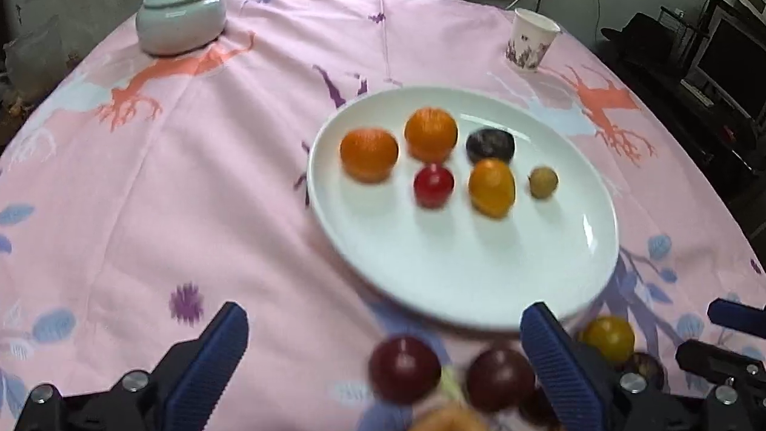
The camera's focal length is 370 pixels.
[request] If the image were mirrored left-to-right, which side would the small tan fruit seen at (542, 183) be on relative to the dark red fruit seen at (405, 368), left or right?
[reply] left
[request] Which side edge of the image, right or left, would the small tan fruit seen at (542, 183) reach first if pushed sideways along the shortest route out?
[reply] right
